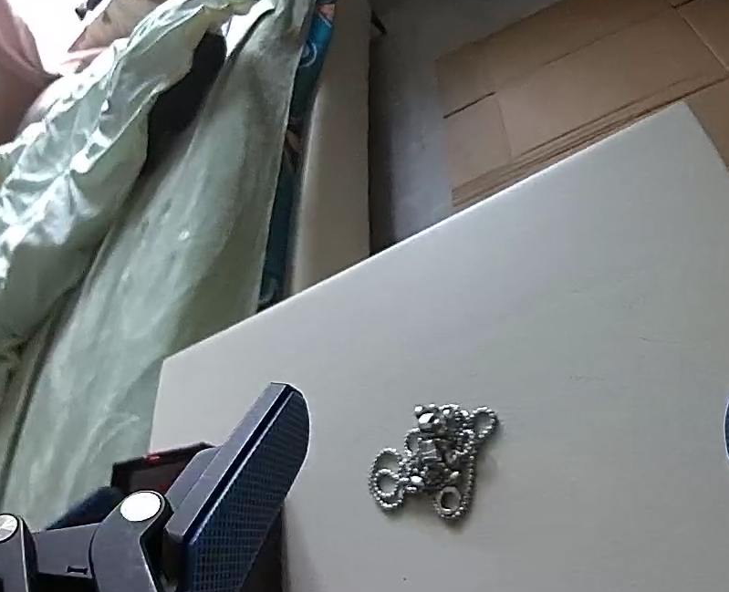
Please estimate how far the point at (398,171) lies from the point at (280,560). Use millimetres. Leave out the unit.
967
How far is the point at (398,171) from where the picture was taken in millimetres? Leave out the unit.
1156
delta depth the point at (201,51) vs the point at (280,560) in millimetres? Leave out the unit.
503
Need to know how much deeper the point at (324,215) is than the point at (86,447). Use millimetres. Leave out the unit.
335
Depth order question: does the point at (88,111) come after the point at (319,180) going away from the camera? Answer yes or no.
Yes
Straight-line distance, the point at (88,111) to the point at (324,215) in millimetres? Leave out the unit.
726
